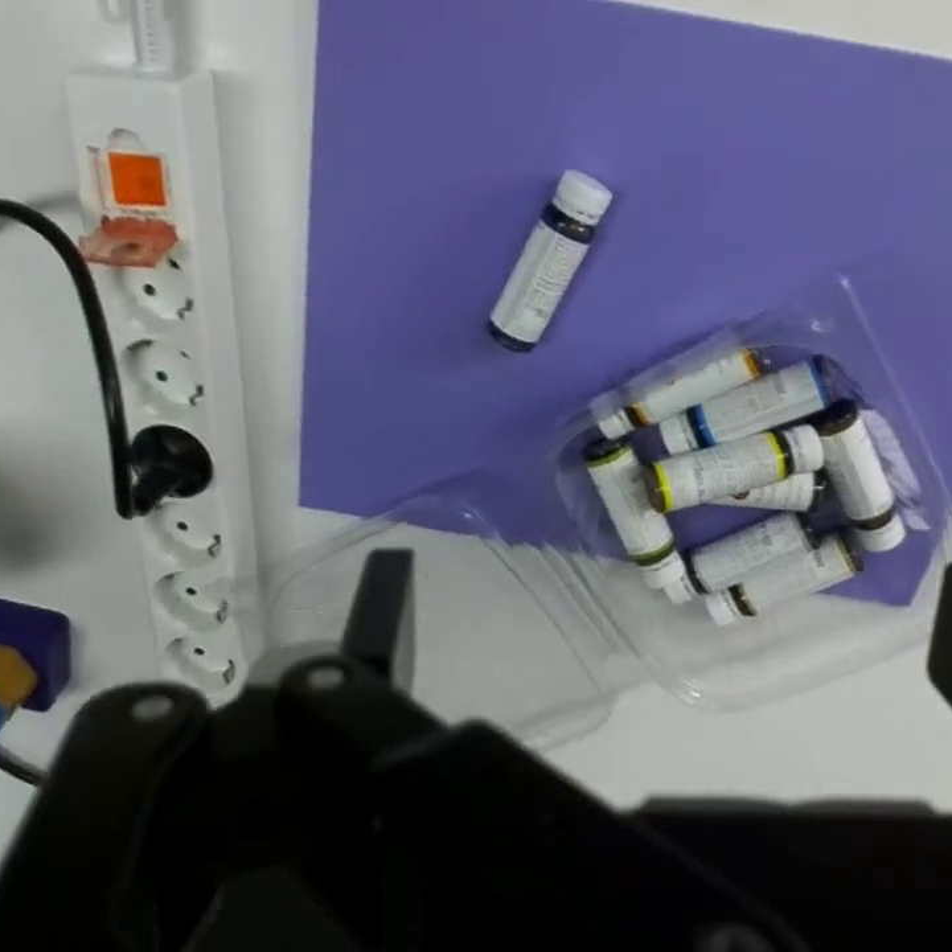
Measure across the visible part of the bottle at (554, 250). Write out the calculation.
Real size ≈ 8.2 cm
Edge pixels: (505, 347), (591, 179)
Size in pixels = √((591 − 505)² + (347 − 179)²) = 189 px
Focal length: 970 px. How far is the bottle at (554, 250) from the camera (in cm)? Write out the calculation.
Distance = focal length × real size ÷ size in pixels = 970 × 8.2 ÷ 189 = 42.1 cm
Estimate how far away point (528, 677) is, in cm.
56.3
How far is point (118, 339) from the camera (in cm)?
43.5
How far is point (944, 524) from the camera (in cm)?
49.0
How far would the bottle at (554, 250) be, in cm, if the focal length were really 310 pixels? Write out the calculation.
Distance = focal length × real size ÷ size in pixels = 310 × 8.2 ÷ 189 = 13.4 cm
